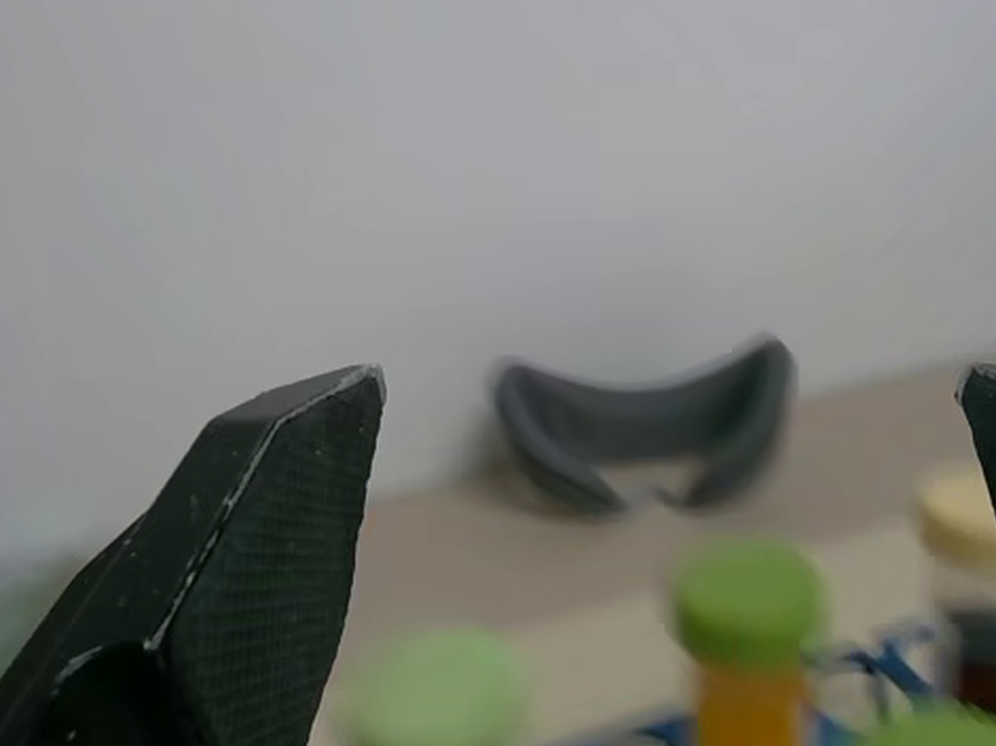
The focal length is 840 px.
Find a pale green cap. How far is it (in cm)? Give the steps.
Pixel: (434, 711)
Edge pixels: (341, 714), (523, 714)
Apparent size = 523 − 341 = 182 px
Real size ≈ 3.6 cm
Distance = focal length × real size ÷ apparent size = 840 × 3.6 ÷ 182 = 16.6 cm
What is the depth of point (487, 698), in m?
0.162
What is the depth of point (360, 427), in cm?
9.3
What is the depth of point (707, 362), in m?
0.636
